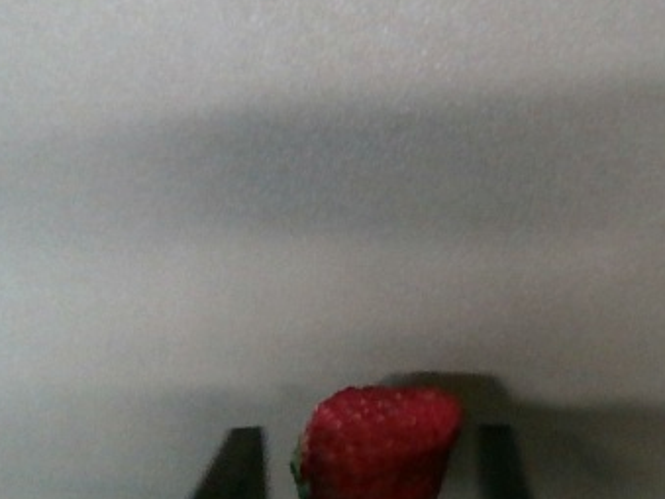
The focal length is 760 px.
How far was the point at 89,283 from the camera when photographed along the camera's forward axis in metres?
0.22

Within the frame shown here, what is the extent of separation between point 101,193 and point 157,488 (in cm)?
8.4

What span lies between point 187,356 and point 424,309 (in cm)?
7.2

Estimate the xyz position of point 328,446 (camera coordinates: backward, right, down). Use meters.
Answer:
(-0.150, 0.000, 0.038)

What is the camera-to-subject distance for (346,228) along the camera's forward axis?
0.564ft

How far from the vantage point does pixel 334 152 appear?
168 millimetres

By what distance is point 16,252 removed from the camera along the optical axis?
0.23m

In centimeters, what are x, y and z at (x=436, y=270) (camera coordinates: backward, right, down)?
(-16.3, 2.2, 0.4)

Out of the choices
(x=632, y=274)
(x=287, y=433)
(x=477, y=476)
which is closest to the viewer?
(x=632, y=274)

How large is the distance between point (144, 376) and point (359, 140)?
9.7cm

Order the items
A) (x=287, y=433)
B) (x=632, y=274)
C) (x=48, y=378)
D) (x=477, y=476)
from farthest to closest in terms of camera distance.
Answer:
1. (x=48, y=378)
2. (x=287, y=433)
3. (x=477, y=476)
4. (x=632, y=274)

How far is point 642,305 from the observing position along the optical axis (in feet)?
0.46

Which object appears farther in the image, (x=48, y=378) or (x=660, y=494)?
(x=48, y=378)

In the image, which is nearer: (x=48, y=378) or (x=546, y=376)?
(x=546, y=376)

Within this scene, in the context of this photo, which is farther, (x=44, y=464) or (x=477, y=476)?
(x=44, y=464)

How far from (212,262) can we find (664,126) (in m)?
0.11

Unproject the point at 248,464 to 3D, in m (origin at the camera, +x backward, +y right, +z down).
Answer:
(-0.151, -0.016, 0.041)

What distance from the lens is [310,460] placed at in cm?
15.3

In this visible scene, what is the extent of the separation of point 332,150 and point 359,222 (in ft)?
0.06

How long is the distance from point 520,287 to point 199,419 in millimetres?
100

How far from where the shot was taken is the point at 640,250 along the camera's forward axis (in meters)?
0.14

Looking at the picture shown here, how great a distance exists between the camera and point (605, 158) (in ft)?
0.45

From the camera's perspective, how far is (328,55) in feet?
0.54
